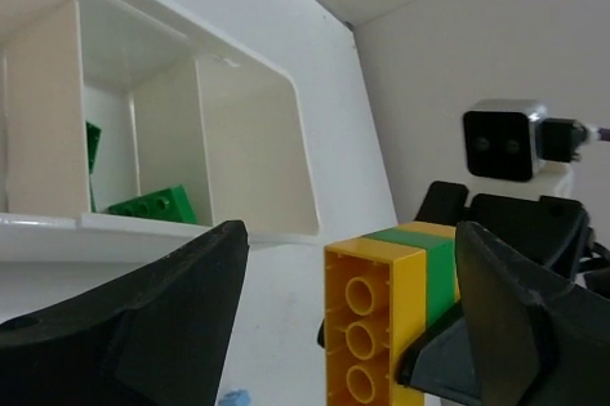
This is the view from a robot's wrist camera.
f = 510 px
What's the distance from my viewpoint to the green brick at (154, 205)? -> That's 292 mm.
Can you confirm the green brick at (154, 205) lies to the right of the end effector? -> No
